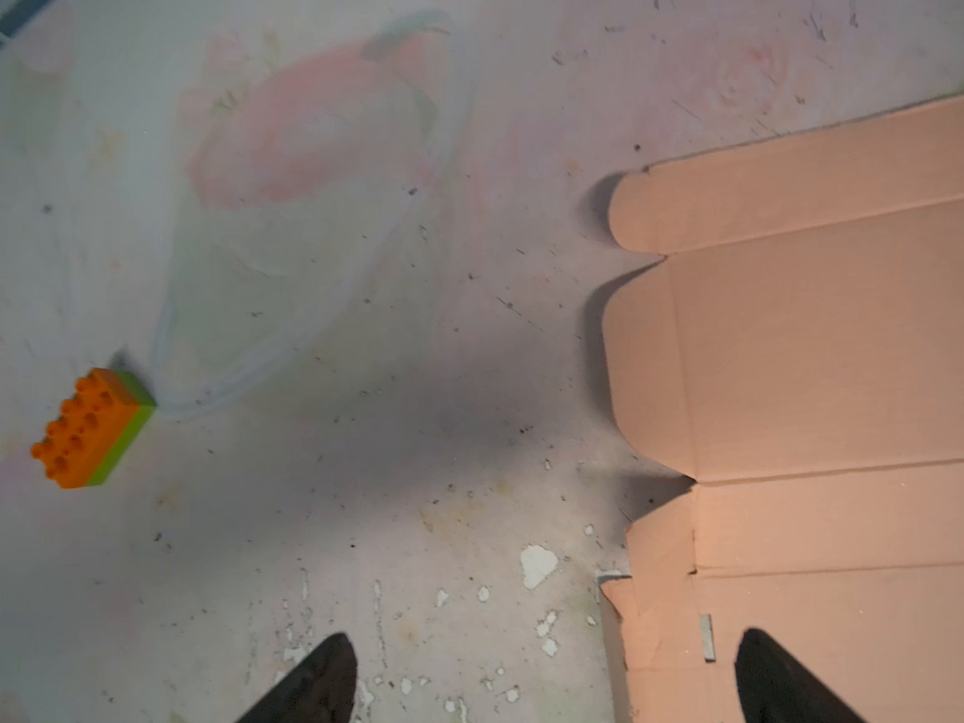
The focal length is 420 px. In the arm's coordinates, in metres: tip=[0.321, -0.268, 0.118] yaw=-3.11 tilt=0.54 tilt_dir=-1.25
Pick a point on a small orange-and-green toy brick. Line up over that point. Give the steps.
Small orange-and-green toy brick: at (108, 410)
Where the gripper would land: (577, 528)
Gap right in the image ≈ -0.271 m
Gap up in the image ≈ 0.060 m
Image right, in the arm's axes = (cos(yaw), sin(yaw)) = (cos(-3.11), sin(-3.11)) = (-1.000, -0.032)
Image up, in the arm's axes = (-sin(yaw), cos(yaw)) = (0.032, -1.000)
Move = gap right × image right + gap up × image up = -0.271 × (-1.000, -0.032) + 0.060 × (0.032, -1.000) = (0.273, -0.051) m
Target = tip + move = (0.321, -0.268) + (0.273, -0.051) = (0.594, -0.319) m
Length of the move = √(0.273² + (-0.051)²) = 0.278 m
Already lined up (within 0.02 m)? 0.278 ≥ 0.02, so no
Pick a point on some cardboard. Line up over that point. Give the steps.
Cardboard: at (884, 324)
Where the gripper would land: (577, 528)
Gap right in the image ≈ 0.137 m
Gap up in the image ≈ 0.088 m
Image right, in the arm's axes = (cos(yaw), sin(yaw)) = (cos(-3.11), sin(-3.11)) = (-1.000, -0.032)
Image up, in the arm's axes = (-sin(yaw), cos(yaw)) = (0.032, -1.000)
Move = gap right × image right + gap up × image up = 0.137 × (-1.000, -0.032) + 0.088 × (0.032, -1.000) = (-0.134, -0.092) m
Target = tip + move = (0.321, -0.268) + (-0.134, -0.092) = (0.187, -0.360) m
Length of the move = √((-0.134)² + (-0.092)²) = 0.163 m
Already lined up (within 0.02 m)? 0.163 ≥ 0.02, so no
